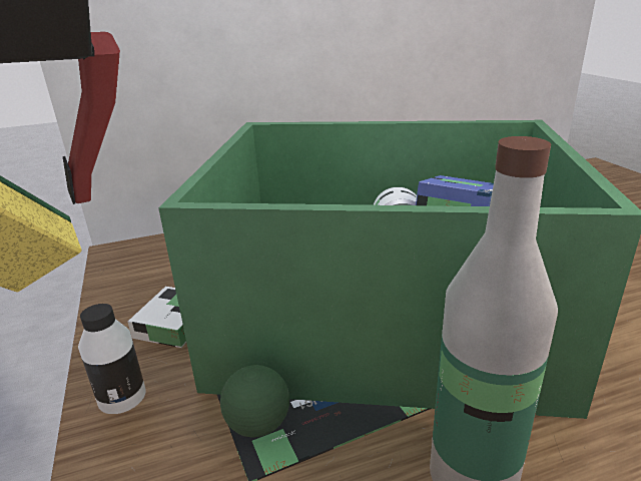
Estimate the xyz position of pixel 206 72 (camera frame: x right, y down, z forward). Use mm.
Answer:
(-209, -309, 904)

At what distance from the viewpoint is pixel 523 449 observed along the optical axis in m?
0.381

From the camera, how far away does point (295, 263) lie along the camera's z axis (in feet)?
1.450

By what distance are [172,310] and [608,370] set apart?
1.700 ft

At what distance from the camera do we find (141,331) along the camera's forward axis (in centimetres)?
61.1

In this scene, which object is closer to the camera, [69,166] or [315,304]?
[69,166]

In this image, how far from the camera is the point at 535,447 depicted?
45.9 cm

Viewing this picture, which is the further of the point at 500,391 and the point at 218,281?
the point at 218,281

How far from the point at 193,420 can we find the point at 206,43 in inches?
26.09

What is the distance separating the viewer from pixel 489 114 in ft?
3.760

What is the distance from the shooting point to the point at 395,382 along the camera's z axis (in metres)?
0.492

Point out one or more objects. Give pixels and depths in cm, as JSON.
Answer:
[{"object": "bottle", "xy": [110, 361], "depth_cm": 48.7}, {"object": "ball", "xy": [254, 401], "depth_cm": 44.5}, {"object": "box", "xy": [159, 321], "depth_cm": 60.8}]

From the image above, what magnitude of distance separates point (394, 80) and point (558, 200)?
581mm

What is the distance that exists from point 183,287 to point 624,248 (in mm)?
386

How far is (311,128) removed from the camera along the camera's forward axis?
0.676 metres

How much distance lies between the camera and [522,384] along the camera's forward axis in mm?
341

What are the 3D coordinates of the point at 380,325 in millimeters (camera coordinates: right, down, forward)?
(56, 80, 462)
